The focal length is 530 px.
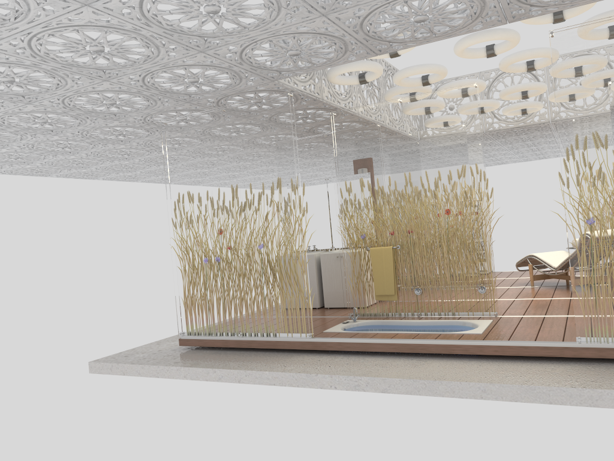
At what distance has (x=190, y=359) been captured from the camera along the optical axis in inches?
231

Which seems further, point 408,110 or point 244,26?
point 408,110

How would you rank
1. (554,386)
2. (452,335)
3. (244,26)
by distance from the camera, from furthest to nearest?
(452,335)
(244,26)
(554,386)

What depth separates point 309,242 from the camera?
8342mm

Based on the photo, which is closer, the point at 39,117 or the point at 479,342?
the point at 479,342

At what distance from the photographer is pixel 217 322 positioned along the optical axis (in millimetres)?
6139

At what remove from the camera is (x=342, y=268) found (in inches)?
295

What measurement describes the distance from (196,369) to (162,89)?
301cm

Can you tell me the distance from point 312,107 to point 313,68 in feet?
5.62

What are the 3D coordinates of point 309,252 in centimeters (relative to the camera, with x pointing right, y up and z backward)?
(3, -34, -821)

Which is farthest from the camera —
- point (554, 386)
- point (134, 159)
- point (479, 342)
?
point (134, 159)

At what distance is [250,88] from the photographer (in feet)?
19.7

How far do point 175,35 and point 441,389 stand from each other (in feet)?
11.7

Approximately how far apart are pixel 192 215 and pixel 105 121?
1951mm

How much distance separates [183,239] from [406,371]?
10.1 ft

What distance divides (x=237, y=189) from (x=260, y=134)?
675mm

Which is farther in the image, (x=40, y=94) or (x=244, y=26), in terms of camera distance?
(x=40, y=94)

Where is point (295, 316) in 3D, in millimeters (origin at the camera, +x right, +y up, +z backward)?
(-118, -908, -5649)

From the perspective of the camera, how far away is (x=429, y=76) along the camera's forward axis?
724cm

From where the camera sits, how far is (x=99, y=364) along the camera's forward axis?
6.11 metres

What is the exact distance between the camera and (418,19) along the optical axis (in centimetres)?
442

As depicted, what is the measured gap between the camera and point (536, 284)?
832 centimetres

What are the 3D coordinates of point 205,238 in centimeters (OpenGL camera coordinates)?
(-118, -9, -618)
